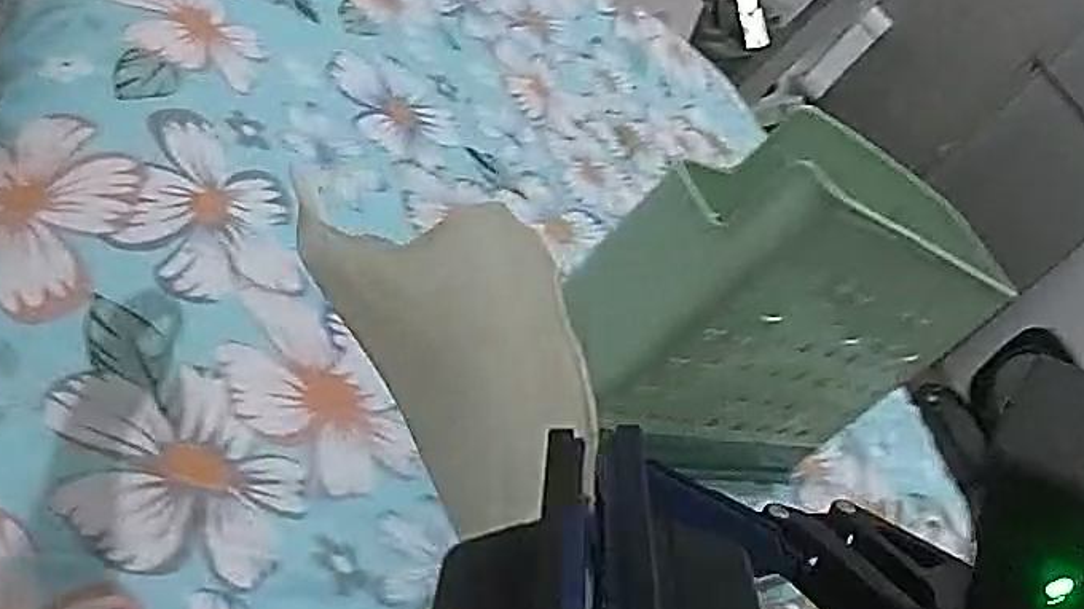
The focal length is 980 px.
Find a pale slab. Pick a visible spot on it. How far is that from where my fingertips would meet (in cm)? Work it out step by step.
Where the fingertips would meet: at (592, 474), depth: about 13.1 cm
Pale slab: at (459, 354), depth: about 13.4 cm
Forward = object depth - fingertip depth = 13.4 - 13.1 = 0.3 cm
Right of the fingertips: about -1.8 cm
Down from the fingertips: about -1.6 cm
Total distance = sqrt(forward^2 + right^2 + down^2) = sqrt(0.3^2 + (-1.8)^2 + (-1.6)^2) = 2.4 cm
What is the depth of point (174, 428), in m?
0.230
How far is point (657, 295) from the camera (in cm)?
31.7
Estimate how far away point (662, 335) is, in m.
0.314
